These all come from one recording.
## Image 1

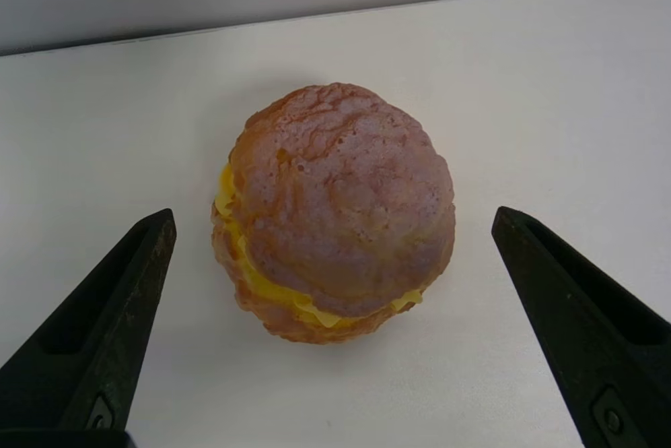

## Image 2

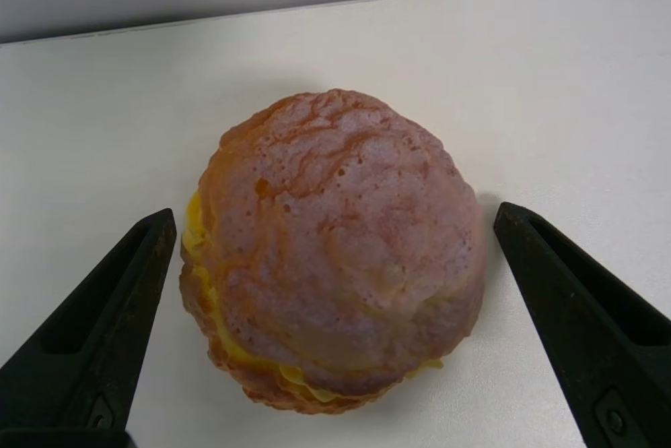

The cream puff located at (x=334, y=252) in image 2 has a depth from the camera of 0.079 m.
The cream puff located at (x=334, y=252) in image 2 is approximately 0.069 m in width.
